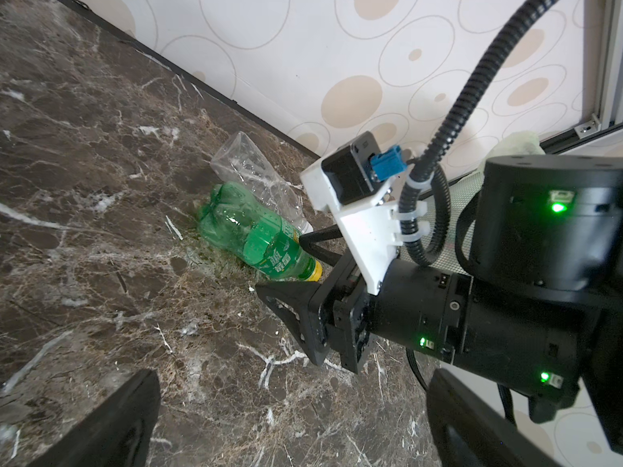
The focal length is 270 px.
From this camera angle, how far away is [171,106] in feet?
0.976

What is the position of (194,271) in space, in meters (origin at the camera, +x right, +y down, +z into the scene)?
(-0.115, 0.035, 0.258)

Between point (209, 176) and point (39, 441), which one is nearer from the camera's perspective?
point (39, 441)

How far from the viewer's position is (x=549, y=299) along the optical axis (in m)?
0.139

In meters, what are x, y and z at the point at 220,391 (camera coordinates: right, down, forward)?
(-0.084, 0.135, 0.242)

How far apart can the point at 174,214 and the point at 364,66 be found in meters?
0.343

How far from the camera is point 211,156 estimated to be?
12.58 inches

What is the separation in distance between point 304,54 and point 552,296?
380 mm

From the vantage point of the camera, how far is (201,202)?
289 millimetres

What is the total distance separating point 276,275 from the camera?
28.8 centimetres

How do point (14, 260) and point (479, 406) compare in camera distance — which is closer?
point (479, 406)

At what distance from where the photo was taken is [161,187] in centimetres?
25.8

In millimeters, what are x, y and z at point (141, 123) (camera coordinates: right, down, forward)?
(-173, -104, 262)

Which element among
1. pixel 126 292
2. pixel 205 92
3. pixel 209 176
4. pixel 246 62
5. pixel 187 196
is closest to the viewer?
pixel 126 292

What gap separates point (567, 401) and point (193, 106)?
397 millimetres

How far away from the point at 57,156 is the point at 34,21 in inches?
4.82

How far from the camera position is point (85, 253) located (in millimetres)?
195

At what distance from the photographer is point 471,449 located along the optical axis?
0.077 meters

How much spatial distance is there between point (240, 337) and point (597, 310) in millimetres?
259

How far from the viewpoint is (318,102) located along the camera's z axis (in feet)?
1.506

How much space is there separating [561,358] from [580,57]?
0.538 m

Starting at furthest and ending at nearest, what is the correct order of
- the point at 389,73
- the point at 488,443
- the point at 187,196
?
the point at 389,73
the point at 187,196
the point at 488,443

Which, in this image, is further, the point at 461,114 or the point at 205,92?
the point at 205,92
